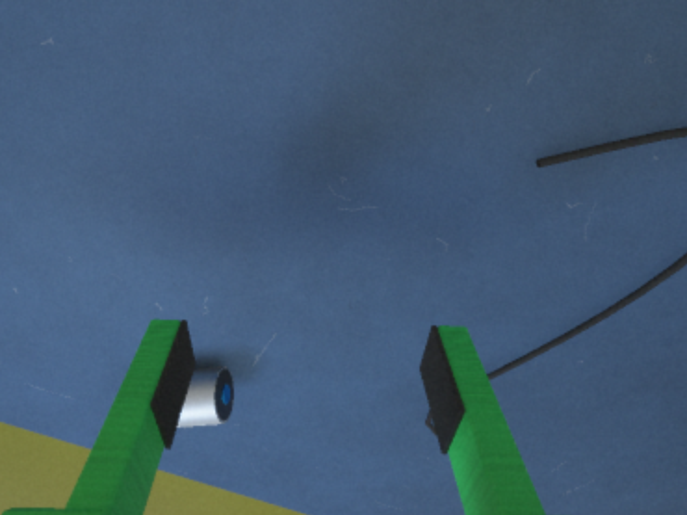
The camera sees the spot at (34, 164) at a depth of 15.8 cm.
Out of the spot at (615, 257) and the spot at (355, 473), closest to the camera is the spot at (615, 257).
A straight line from the spot at (574, 422) to the spot at (132, 88) would be 34.7 cm long.
Measured point to point, the spot at (615, 257) and the spot at (355, 473) are 26.8 cm apart.
distance from the spot at (335, 350) to the spot at (34, 164) is roughly 18.5 cm
From where the picture was taken, the spot at (132, 88) is about 13.9 cm away.
